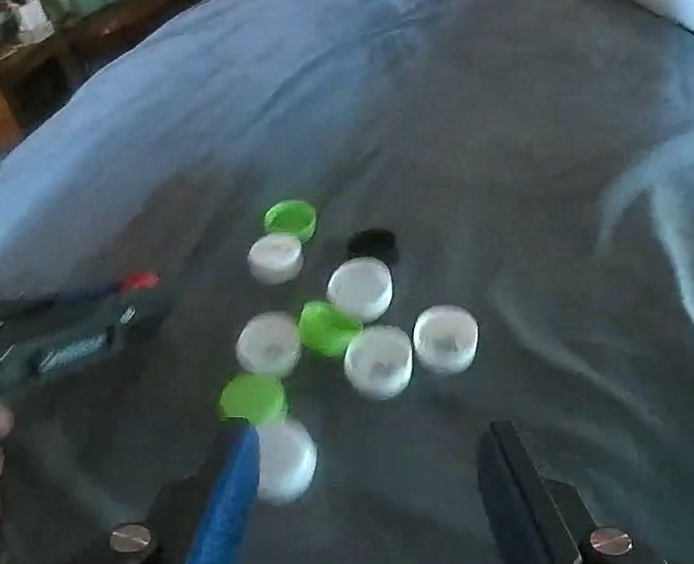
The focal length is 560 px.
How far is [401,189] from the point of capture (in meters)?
0.35

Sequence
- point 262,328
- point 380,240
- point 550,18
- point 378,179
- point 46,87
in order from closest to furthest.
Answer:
point 262,328
point 380,240
point 378,179
point 550,18
point 46,87

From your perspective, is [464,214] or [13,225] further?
[13,225]

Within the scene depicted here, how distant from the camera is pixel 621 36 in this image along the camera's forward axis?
1.567 ft

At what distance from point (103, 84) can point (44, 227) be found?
0.24 m

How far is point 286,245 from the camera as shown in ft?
1.03

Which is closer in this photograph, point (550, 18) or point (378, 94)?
point (378, 94)

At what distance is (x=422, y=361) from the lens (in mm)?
254

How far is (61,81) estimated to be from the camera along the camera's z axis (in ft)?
3.72

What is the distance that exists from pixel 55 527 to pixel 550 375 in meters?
0.24

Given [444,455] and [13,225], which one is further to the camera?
[13,225]

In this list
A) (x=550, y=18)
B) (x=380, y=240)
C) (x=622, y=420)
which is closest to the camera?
(x=622, y=420)

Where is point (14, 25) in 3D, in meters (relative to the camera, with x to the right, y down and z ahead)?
(-0.767, -0.589, 1.019)

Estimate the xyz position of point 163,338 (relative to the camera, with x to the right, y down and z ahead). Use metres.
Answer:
(-0.100, 0.030, 0.291)

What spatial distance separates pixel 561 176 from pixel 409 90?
158 millimetres

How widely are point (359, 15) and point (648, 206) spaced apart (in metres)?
0.39

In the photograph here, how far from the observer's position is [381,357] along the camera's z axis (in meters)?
0.25

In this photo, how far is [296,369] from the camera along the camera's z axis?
0.26 metres

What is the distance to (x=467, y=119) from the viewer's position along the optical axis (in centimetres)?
39.5

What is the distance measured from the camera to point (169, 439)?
0.25 metres

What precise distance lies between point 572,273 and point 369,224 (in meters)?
0.12

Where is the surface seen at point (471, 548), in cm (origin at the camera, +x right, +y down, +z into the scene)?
(4.7, 10.1, 19.1)

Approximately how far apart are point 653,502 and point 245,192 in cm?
30.4
